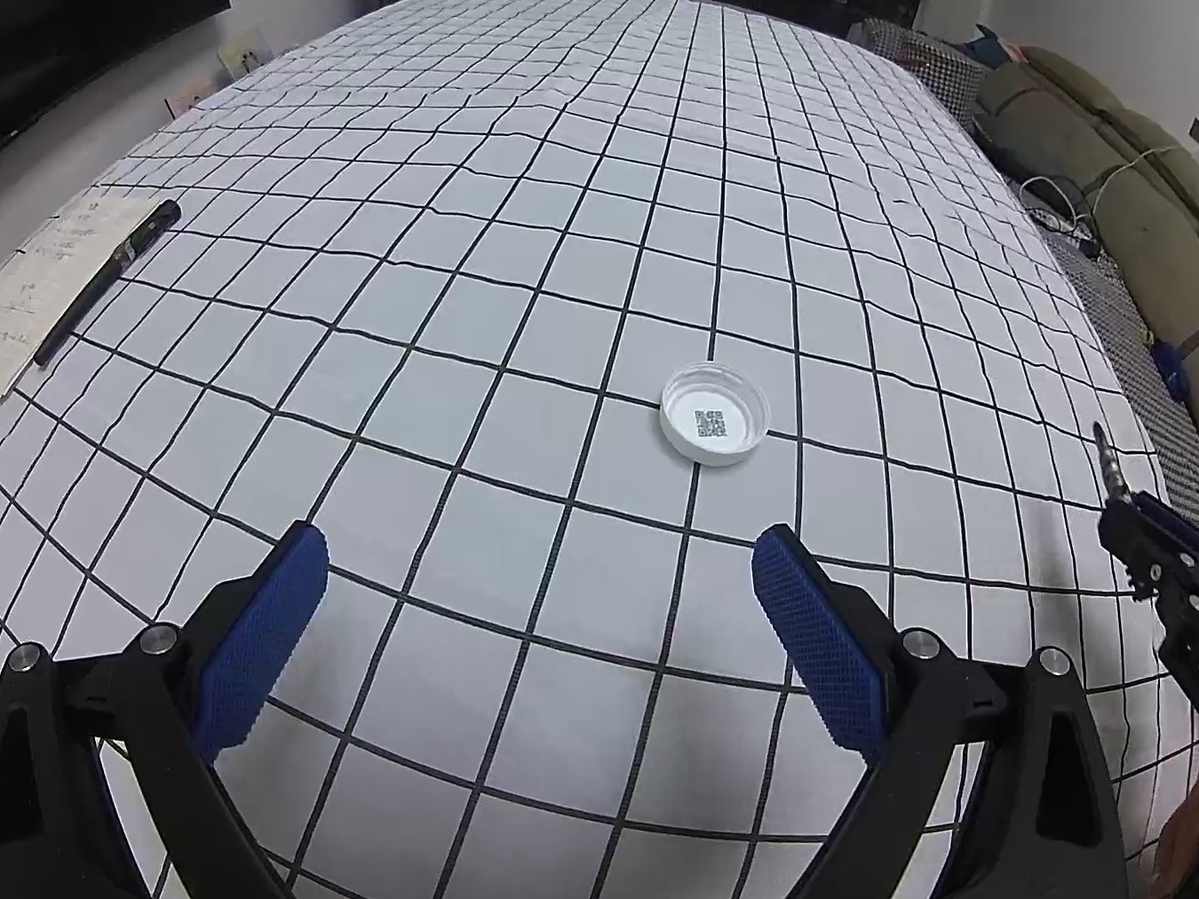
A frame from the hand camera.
### how wide would u say the white round plastic lid located at x=716, y=412 is
Answer in m. Number only.
0.041

### How far off is the white round plastic lid located at x=716, y=412 from whoever took this picture? Answer in m. Number only.
0.196

